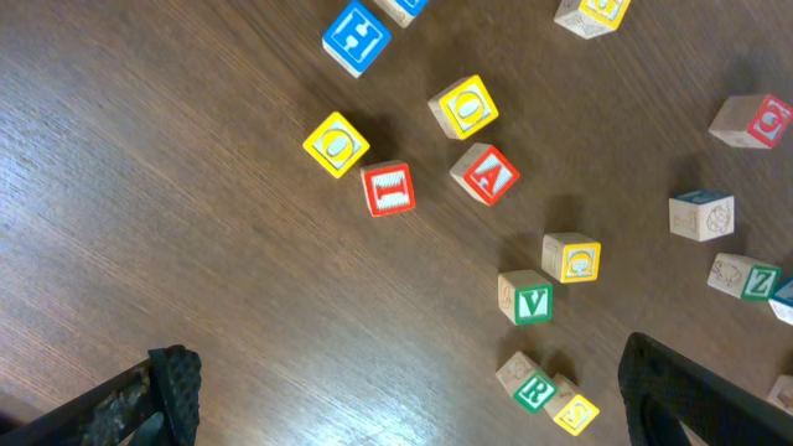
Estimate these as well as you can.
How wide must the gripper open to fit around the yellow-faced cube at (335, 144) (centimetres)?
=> Somewhere near 3.1 centimetres.
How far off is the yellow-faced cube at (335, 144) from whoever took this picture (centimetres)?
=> 24.9 centimetres.
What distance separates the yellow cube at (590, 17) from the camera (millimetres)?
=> 256 millimetres, roughly.
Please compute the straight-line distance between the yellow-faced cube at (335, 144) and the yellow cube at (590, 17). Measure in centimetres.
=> Straight line: 18.3 centimetres.
